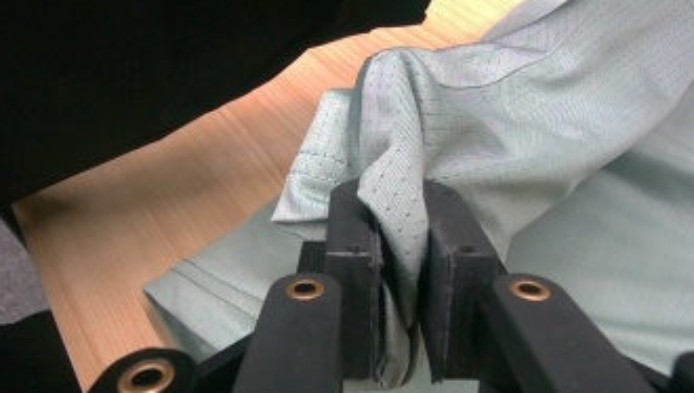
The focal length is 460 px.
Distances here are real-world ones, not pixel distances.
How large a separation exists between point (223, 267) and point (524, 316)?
160 millimetres

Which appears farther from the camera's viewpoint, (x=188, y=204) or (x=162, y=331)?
(x=188, y=204)

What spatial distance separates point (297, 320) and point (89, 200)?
0.683 ft

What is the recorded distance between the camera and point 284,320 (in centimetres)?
6.3

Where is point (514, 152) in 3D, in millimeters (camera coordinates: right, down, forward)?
(41, -11, 112)

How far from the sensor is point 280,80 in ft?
0.906

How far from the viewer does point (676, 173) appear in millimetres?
221

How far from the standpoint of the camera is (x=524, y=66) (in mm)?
125

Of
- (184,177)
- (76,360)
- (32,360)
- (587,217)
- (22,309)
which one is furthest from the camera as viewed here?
(22,309)

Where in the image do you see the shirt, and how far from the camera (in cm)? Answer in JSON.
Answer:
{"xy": [644, 228], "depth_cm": 20.4}

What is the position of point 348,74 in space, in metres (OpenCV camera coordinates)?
(0.001, -0.074, 0.277)

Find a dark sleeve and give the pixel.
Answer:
[118, 51]

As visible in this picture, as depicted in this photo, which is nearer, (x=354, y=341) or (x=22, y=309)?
(x=354, y=341)

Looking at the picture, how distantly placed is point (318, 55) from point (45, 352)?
9.58 inches

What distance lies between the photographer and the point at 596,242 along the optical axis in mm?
201

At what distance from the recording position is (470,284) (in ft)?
0.246

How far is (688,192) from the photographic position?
21.4 centimetres

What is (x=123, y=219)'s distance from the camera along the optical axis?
0.730ft

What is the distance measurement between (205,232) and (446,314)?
16.3 centimetres
